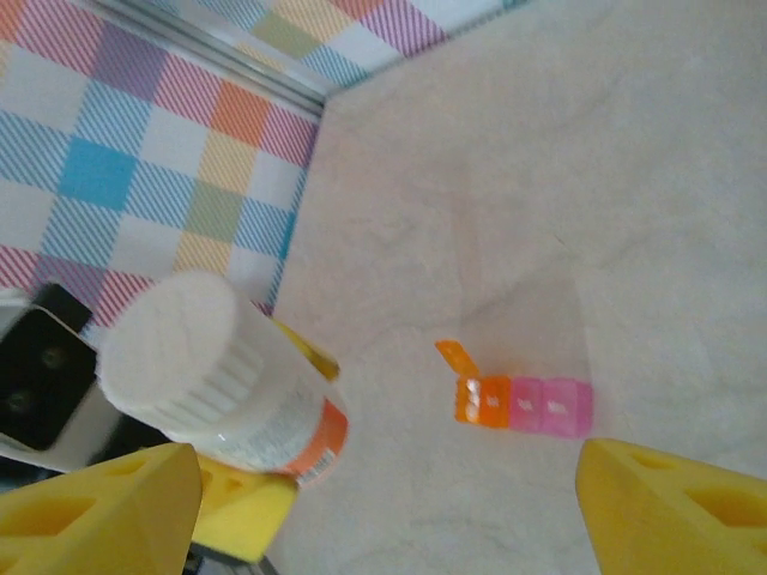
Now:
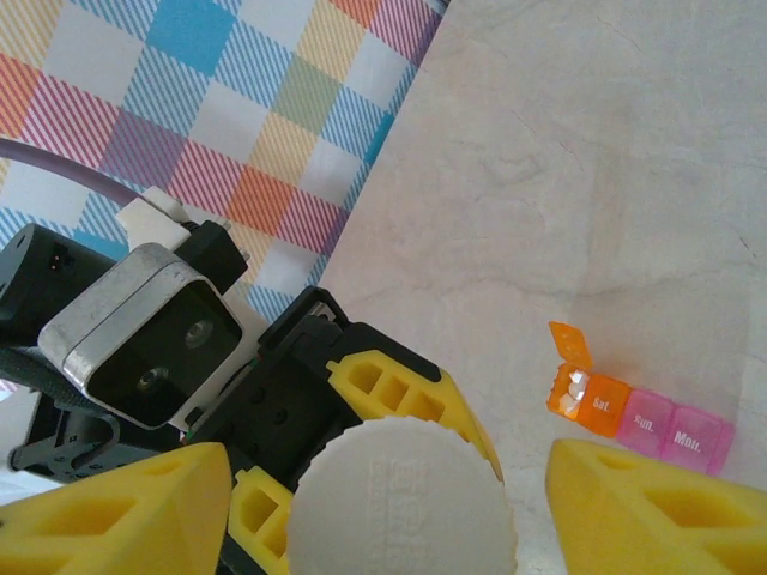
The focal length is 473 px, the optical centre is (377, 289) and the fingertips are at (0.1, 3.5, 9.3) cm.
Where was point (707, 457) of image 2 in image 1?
[574, 415]
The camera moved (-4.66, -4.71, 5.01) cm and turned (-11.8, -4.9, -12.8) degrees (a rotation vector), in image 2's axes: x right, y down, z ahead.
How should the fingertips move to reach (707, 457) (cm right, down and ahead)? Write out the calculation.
Same point in image 1: (574, 415)
Lens distortion: small
Corrected for the turn = (574, 415) rotated by (11.8, 4.9, 12.8) degrees = (591, 362)
Shift in x = 591 - 707 = -116 px
Pixels from centre = 591 - 377 = 214 px
Depth = (focal length * move right - pixels from centre * move ahead) / shift = (473 * (-4.66) - 214 * 5.01) / (-116) = (-2204.18 - 1072.14) / (-116) = -3276.32 / (-116) = 28.2 cm
Right of the camera ≈ 19.9 cm
Down from the camera ≈ 10.2 cm
Offset = (right, down, depth) - fingertips = (19.9, 10.2, 28.2) - (0.1, 3.5, 9.3) = (19.8, 6.7, 18.9) cm
If I closed now, would that point be between the fingertips? no
